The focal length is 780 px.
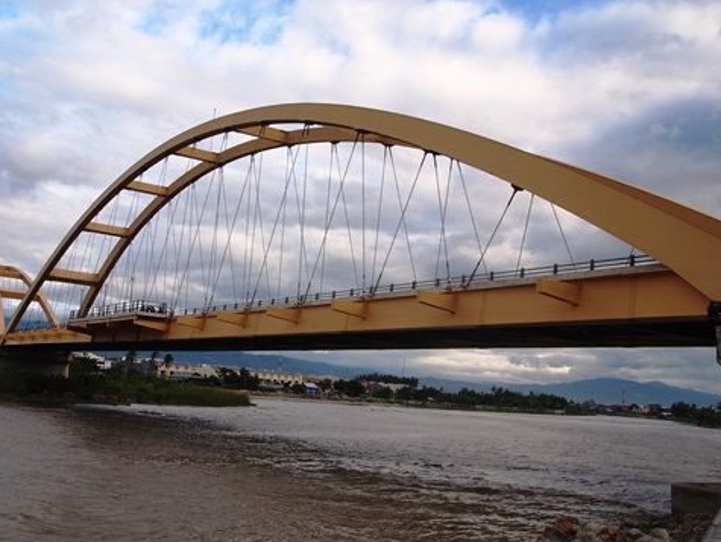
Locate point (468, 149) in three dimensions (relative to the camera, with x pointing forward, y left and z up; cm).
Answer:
(2466, -336, 381)

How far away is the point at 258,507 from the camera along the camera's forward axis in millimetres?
18189

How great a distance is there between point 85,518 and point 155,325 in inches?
1152

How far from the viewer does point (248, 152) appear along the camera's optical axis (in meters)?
44.3

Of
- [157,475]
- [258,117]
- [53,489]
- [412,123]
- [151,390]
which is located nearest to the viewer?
[53,489]

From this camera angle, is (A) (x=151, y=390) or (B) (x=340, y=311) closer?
(B) (x=340, y=311)

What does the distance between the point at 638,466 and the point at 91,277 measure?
44.6 m

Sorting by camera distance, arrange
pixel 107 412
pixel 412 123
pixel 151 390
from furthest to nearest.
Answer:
pixel 151 390, pixel 107 412, pixel 412 123

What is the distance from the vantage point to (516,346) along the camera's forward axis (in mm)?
29946

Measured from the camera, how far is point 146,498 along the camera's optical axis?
1840 centimetres

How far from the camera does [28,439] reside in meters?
31.2

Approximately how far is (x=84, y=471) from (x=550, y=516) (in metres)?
13.1

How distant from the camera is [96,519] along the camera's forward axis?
50.2 ft

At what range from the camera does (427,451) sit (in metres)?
40.9

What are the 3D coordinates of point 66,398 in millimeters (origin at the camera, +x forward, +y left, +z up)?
(67294, 25667, -11107)

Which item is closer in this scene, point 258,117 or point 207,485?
point 207,485

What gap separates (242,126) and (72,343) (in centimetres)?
2694

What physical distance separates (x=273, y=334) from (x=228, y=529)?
62.0 feet

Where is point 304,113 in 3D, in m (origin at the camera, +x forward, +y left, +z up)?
(34.03, 2.46, 6.90)

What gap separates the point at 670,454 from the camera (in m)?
51.5

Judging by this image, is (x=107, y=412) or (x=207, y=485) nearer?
(x=207, y=485)

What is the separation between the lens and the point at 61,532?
13.9 m

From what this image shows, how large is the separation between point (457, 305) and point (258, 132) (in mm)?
19188
